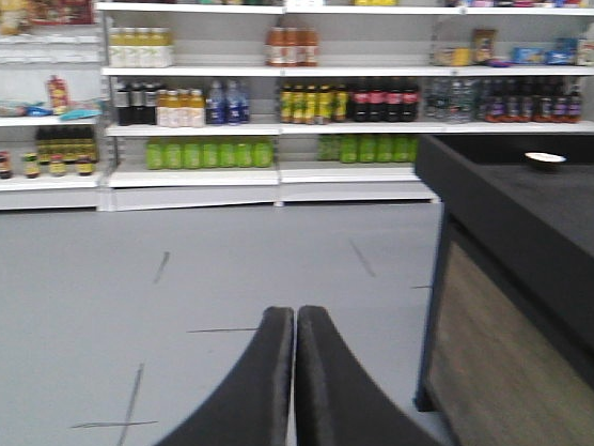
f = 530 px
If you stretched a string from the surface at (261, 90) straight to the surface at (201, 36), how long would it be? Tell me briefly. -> I'd say 0.43 m.
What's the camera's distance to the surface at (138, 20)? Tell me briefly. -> Roughly 2.77 m.
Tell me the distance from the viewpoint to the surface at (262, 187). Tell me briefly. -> 2.81 m or so.
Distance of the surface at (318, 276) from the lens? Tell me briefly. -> I'd estimate 2.13 m.
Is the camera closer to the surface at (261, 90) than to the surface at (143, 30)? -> Nope
